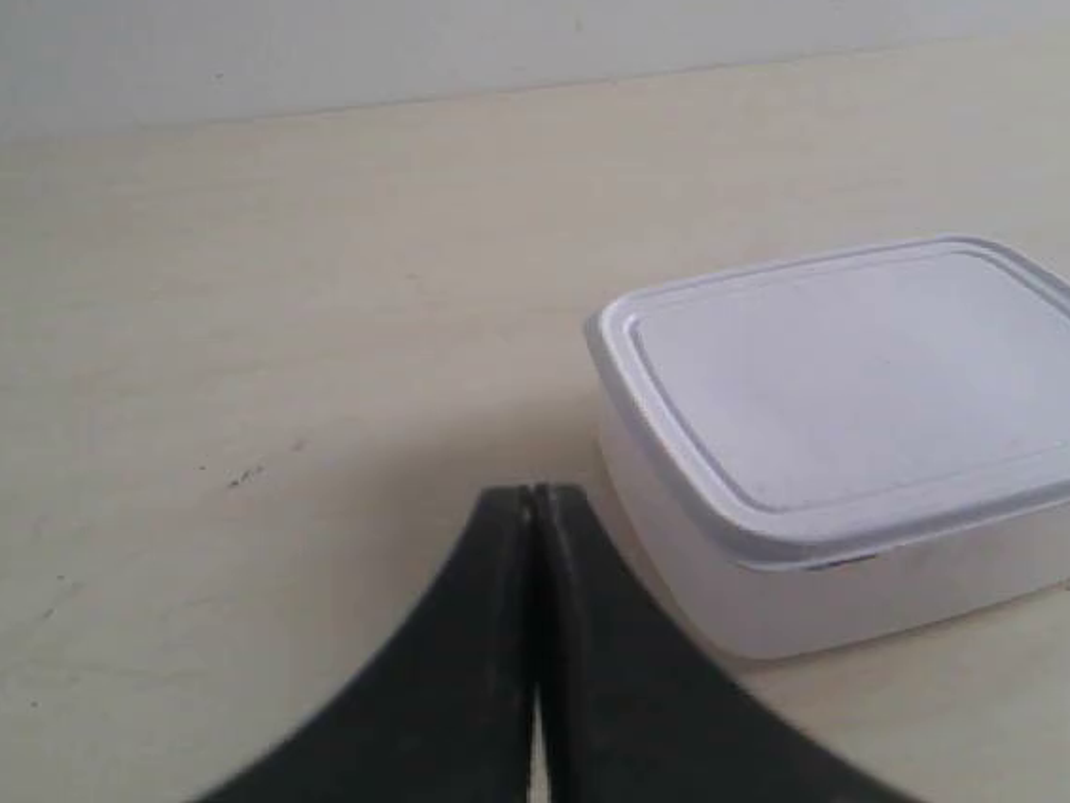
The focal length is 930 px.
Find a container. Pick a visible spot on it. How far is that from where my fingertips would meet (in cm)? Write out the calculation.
Where the fingertips would meet: at (536, 555), depth: about 12.0 cm
Container: at (868, 427), depth: about 30.1 cm
Forward = object depth - fingertip depth = 30.1 - 12.0 = 18.1 cm
Right of the fingertips: about 10.9 cm
Down from the fingertips: about 0.7 cm
Total distance = sqrt(forward^2 + right^2 + down^2) = sqrt(18.1^2 + 10.9^2 + 0.7^2) = 21.1 cm
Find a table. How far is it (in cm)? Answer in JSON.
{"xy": [245, 472], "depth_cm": 37.4}
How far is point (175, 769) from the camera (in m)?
0.276
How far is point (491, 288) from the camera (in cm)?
47.7
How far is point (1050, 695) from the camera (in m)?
0.288
